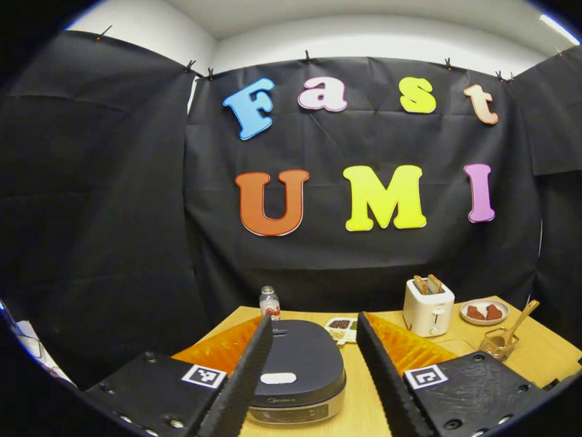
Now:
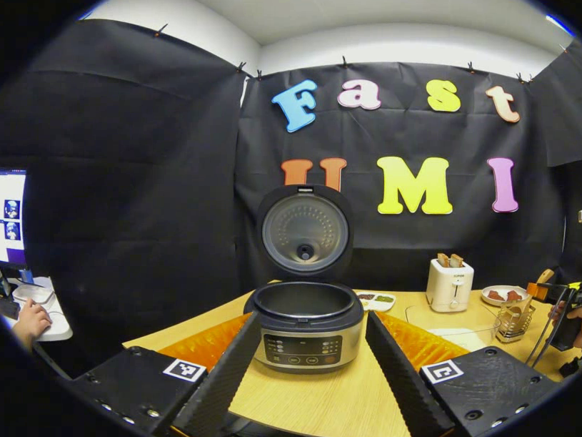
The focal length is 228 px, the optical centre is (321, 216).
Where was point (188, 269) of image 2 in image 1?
[150, 302]
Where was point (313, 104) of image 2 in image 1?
[269, 107]
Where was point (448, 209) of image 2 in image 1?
[422, 222]
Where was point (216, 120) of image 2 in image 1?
[162, 130]
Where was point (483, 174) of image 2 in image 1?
[458, 182]
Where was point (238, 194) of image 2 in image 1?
[190, 215]
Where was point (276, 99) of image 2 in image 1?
[227, 101]
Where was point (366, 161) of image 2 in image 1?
[331, 171]
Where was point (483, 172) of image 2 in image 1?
[459, 180]
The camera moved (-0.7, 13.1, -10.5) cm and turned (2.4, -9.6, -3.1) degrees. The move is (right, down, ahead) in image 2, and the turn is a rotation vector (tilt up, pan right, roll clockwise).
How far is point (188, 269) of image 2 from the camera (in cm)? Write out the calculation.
In image 1: (150, 302)
Lens distortion: too large to triangulate
Depth by eye ≈ 89.9 cm
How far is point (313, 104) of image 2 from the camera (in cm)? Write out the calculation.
In image 1: (269, 107)
Lens distortion: too large to triangulate
Depth by eye ≈ 112.5 cm
